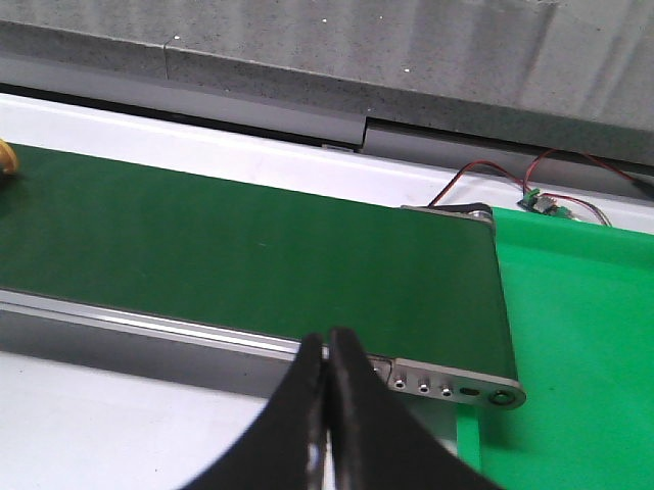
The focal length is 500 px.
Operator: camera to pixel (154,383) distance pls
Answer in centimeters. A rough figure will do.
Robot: The camera is 35 cm from pixel (154,383).
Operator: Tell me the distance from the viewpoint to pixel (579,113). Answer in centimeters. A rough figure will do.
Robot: Around 52 cm.
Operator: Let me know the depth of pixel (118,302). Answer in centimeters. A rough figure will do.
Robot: I'd say 31 cm.
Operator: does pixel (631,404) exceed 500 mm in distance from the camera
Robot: No
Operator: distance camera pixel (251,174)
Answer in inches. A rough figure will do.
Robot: I'd say 21 in.
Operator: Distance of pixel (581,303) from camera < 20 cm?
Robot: No
